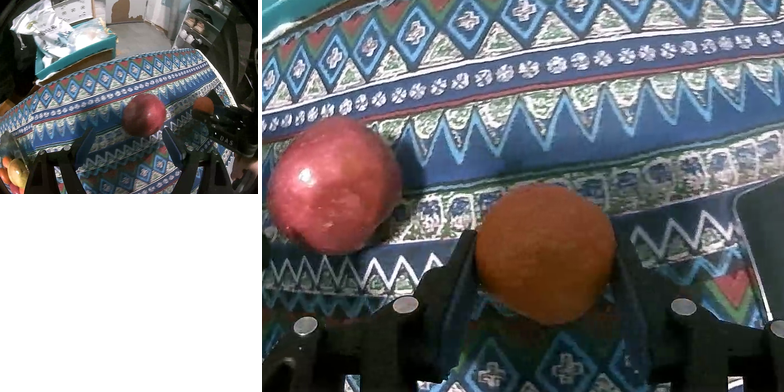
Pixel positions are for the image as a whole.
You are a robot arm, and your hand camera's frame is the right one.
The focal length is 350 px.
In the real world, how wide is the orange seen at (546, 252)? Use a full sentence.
The span of the orange seen at (546, 252) from edge to edge is 4.2 centimeters.
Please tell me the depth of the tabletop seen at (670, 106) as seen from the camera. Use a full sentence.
The camera's distance to the tabletop seen at (670, 106) comes out to 18.6 centimeters.
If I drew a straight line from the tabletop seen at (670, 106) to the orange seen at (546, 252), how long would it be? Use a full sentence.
The tabletop seen at (670, 106) and the orange seen at (546, 252) sit about 13.2 centimeters from each other.
